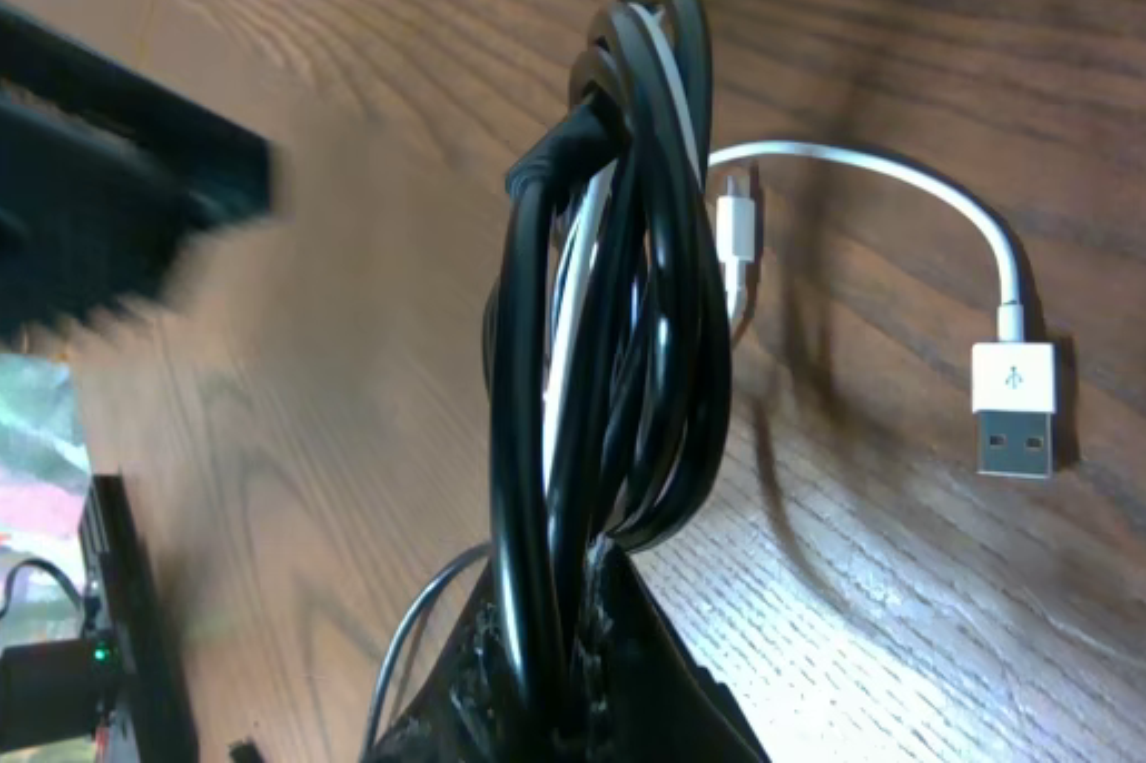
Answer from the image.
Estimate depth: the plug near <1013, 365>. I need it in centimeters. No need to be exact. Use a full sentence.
Along the camera's viewing axis, the plug near <1013, 365> is 14 cm out.

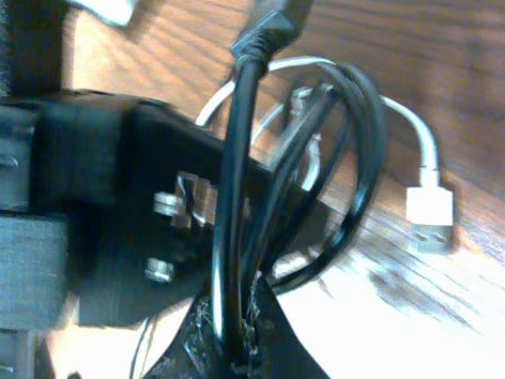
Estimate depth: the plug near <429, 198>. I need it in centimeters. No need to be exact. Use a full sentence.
Along the camera's viewing axis, the plug near <429, 198> is 14 cm out.

